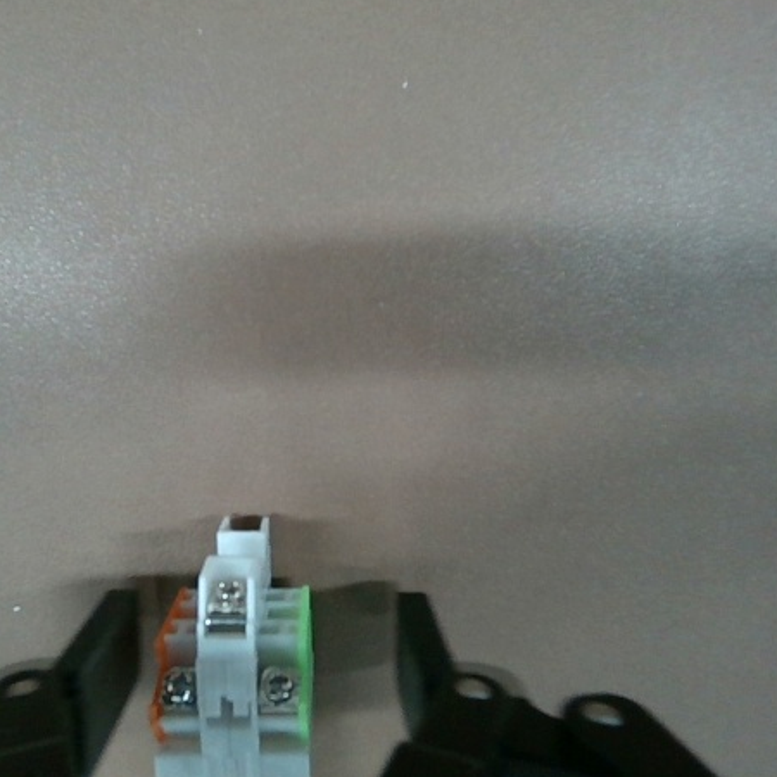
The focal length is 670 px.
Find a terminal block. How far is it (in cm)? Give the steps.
Pixel: (235, 641)
Edge pixels: (157, 658), (311, 658)
Apparent size = 311 - 157 = 154 px
Physical size ~ 3.0 cm
Depth = focal length * physical size / apparent size = 670 * 3.0 / 154 = 13.1 cm
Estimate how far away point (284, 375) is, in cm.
15.0
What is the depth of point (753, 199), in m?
0.146
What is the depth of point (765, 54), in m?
0.141
